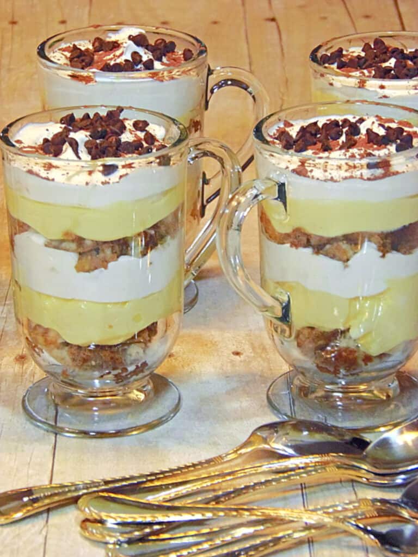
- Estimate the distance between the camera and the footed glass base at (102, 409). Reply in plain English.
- The range from the camera to the footed glass base at (102, 409) is 699 millimetres.
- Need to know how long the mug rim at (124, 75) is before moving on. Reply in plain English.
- In real life, the mug rim at (124, 75) is about 82 millimetres long.
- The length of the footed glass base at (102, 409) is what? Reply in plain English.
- Measured along its longest side, the footed glass base at (102, 409) is about 67 millimetres.
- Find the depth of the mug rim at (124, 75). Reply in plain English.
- Relative to the camera, the mug rim at (124, 75) sits at a depth of 757 millimetres.
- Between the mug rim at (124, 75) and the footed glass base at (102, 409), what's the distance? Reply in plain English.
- The Euclidean distance from the mug rim at (124, 75) to the footed glass base at (102, 409) measures 163 millimetres.
